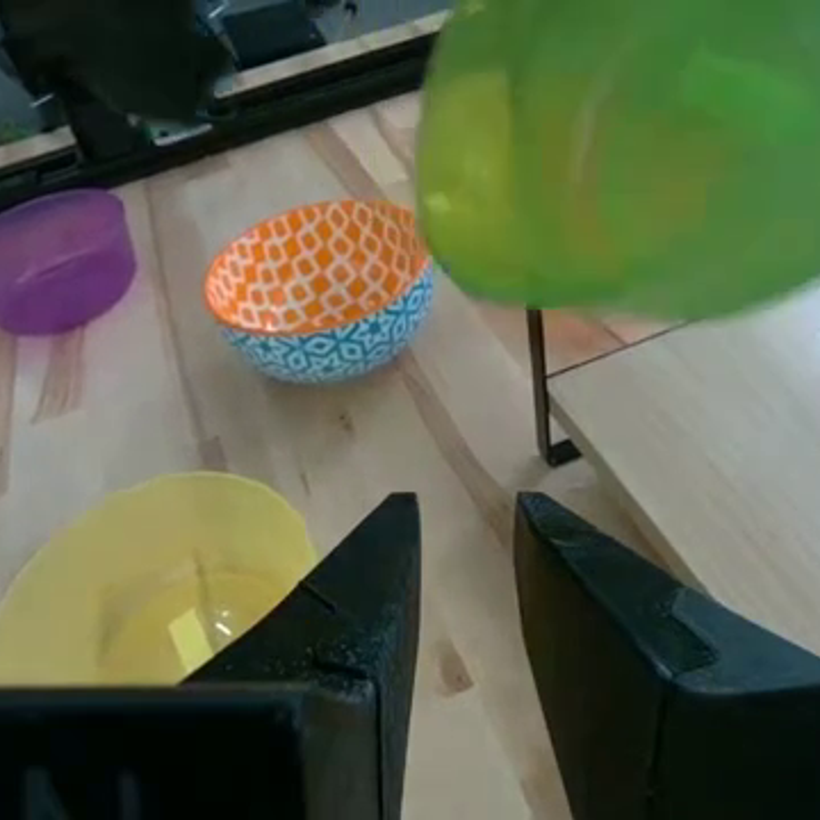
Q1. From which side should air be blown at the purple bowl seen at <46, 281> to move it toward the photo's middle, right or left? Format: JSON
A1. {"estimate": "left"}

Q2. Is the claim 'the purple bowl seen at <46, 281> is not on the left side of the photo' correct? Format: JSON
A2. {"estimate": "no"}

